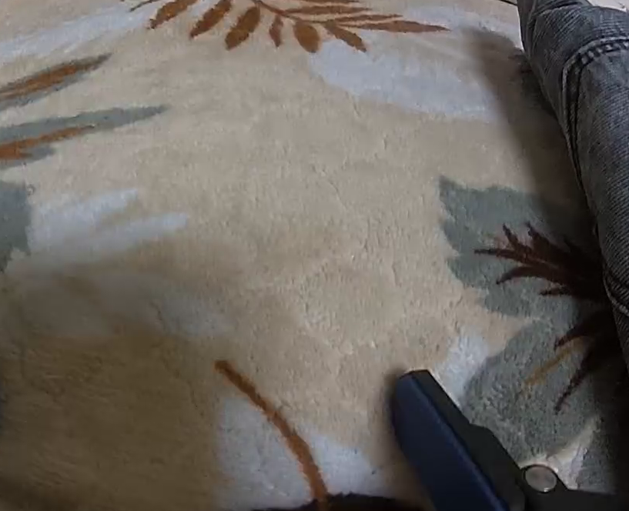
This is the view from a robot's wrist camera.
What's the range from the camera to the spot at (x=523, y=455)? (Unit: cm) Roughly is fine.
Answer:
11 cm
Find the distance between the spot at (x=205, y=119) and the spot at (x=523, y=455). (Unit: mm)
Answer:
145 mm
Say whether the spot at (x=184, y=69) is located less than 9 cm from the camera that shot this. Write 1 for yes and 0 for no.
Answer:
0
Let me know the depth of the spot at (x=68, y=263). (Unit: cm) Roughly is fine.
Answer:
12 cm
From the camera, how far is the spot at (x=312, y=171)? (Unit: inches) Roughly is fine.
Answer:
6 in
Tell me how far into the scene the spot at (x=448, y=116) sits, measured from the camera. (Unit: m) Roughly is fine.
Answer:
0.18 m
